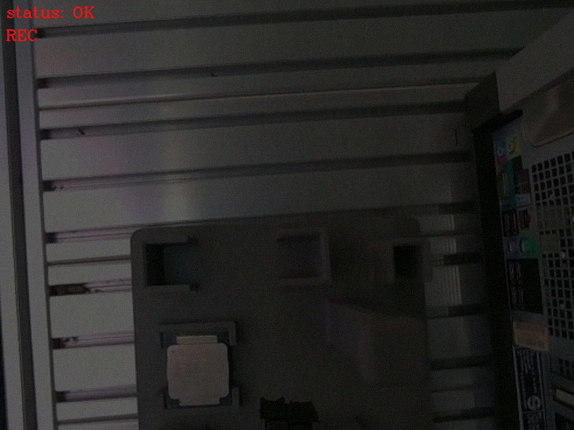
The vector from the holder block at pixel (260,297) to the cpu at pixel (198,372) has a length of 69 mm.
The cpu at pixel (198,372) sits 315 mm from the camera.
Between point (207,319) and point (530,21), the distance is 344 mm.
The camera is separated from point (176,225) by 345 mm.
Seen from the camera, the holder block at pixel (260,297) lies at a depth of 338 mm.
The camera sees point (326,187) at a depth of 358 mm.
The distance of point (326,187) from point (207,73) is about 128 mm.
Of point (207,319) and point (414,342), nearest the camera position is point (414,342).
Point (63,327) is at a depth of 329 mm.
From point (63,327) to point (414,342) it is 257 mm.
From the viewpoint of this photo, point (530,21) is 385 mm away.
